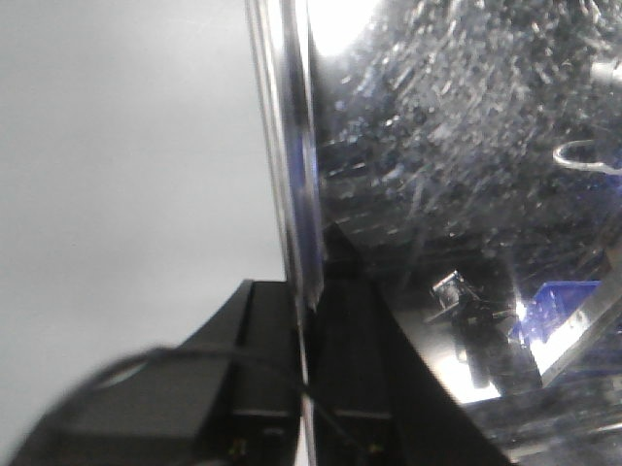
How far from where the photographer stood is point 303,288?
0.350 feet

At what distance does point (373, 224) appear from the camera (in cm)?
15.3

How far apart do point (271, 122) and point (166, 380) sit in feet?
0.480

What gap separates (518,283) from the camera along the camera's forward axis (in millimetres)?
165

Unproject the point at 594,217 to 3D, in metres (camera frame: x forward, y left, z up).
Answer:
(0.158, -0.097, -0.002)

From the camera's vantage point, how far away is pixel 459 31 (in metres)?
0.130

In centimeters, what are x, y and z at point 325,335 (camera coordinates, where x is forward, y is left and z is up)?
(9.1, -0.5, -2.4)

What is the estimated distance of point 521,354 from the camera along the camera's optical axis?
0.180 m

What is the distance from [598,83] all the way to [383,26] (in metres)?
0.066

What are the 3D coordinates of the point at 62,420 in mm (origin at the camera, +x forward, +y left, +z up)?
(58, 29, -25)

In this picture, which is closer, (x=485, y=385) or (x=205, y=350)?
(x=205, y=350)

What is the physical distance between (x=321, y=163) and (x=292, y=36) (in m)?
0.036

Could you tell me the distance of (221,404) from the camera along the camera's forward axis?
0.222 feet

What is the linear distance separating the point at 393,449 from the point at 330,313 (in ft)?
0.113

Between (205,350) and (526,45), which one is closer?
(205,350)

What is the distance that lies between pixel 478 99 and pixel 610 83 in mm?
39

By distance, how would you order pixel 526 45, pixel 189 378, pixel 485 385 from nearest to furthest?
pixel 189 378, pixel 526 45, pixel 485 385

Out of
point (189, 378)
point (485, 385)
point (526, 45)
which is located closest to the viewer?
point (189, 378)

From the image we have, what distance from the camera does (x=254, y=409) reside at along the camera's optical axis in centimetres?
7.4

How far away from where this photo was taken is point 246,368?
3.20 inches

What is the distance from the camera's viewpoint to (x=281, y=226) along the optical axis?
21.8cm
